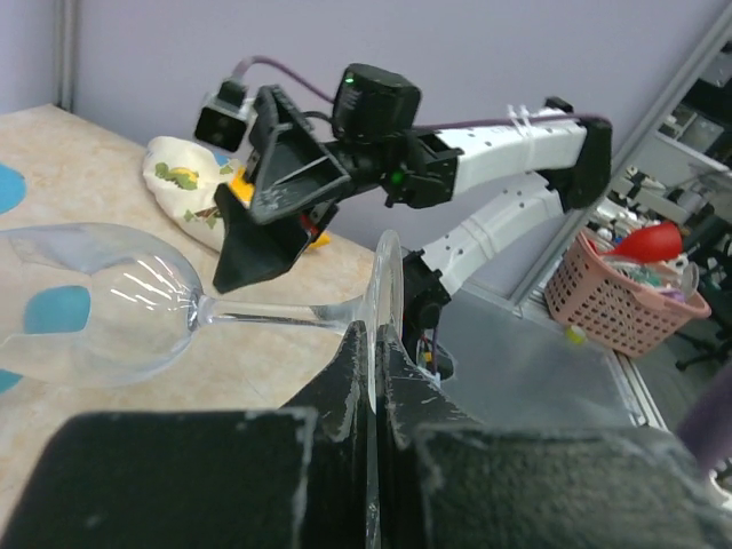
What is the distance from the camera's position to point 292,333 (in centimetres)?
62.7

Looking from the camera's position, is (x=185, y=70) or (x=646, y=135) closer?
(x=646, y=135)

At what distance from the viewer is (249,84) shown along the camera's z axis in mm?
838

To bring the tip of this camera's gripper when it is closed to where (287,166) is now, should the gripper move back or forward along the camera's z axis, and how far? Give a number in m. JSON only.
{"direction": "forward", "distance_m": 0.167}

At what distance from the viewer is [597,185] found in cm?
57.1

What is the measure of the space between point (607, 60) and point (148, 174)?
2.593ft

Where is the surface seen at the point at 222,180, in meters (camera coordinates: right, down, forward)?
(-0.272, -0.173, 0.812)

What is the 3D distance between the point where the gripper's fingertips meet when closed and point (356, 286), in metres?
0.632

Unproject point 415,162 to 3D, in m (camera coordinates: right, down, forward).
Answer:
(0.043, -0.110, 0.437)

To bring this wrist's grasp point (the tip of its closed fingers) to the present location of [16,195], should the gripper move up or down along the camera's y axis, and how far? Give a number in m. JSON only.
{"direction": "up", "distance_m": 0.070}

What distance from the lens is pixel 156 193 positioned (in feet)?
2.390

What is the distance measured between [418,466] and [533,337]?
0.908 meters

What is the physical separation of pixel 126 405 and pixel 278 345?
0.648 feet

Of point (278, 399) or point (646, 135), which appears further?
point (646, 135)

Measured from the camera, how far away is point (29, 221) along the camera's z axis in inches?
23.34

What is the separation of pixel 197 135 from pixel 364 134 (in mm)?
149

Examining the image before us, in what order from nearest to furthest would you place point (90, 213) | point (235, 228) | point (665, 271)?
point (235, 228), point (90, 213), point (665, 271)

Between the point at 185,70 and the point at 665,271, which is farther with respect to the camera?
the point at 665,271

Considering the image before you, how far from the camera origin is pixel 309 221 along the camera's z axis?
37.1cm

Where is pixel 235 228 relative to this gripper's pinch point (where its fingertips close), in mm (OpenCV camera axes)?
(-118, -59, 232)

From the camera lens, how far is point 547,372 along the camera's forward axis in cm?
80.3

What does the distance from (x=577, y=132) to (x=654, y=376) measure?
269.9cm

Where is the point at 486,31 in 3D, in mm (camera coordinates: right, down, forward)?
(190, -403, 732)

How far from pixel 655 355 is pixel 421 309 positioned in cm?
294.1

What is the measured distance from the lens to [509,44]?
28.99 inches

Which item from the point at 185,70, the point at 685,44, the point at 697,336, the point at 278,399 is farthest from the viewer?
the point at 697,336

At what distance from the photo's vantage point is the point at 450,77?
0.776m
